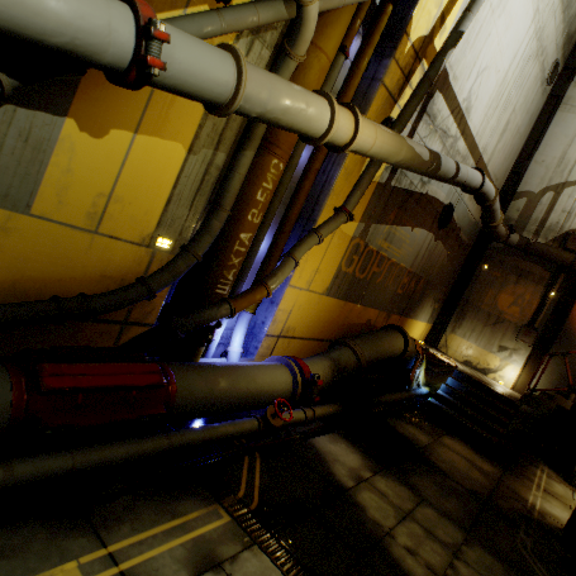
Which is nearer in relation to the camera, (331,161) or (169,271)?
(169,271)

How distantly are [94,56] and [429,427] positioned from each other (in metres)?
9.65

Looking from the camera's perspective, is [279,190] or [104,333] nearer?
[104,333]

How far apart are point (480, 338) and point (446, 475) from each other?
8100mm

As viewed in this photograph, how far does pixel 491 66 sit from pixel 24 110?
409 inches

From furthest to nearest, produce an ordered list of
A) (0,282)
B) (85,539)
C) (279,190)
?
(279,190), (0,282), (85,539)

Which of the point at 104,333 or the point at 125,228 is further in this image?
the point at 104,333

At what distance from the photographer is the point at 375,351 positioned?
8.85 m

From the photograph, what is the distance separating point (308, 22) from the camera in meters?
4.68

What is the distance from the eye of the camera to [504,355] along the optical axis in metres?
13.6

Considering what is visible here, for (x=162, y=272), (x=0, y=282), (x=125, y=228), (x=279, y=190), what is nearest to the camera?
(x=0, y=282)

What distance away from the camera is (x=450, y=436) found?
9646 mm

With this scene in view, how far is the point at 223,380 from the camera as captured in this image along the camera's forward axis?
5619mm

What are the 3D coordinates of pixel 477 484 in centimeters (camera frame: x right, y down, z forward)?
(374, 386, 755)

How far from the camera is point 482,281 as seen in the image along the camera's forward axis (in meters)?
14.4

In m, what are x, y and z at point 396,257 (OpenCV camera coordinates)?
(2.92, -0.80, 10.48)

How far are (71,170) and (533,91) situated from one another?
1422 centimetres

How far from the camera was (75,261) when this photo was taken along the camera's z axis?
4785 millimetres

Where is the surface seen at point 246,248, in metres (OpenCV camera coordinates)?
(-0.59, -0.58, 6.17)

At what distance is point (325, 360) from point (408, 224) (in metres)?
4.48

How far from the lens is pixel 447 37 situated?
742 cm

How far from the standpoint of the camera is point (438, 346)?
15.0 metres

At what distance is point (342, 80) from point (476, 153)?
6308mm
